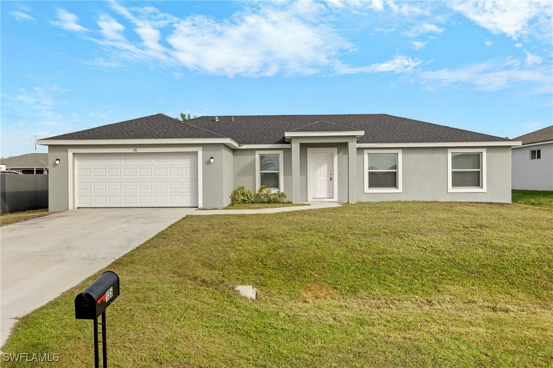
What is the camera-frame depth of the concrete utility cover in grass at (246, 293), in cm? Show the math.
Edges: (233, 287), (256, 293)
True size across the view ≈ 35.0 cm
Apparent size = sqrt((256 - 233)^2 + (293 - 287)^2) = 24 px
Focal length ≈ 320 px
Distance from the camera = focal length * true size / apparent size = 320 * 35.0 / 24 = 466.7 cm
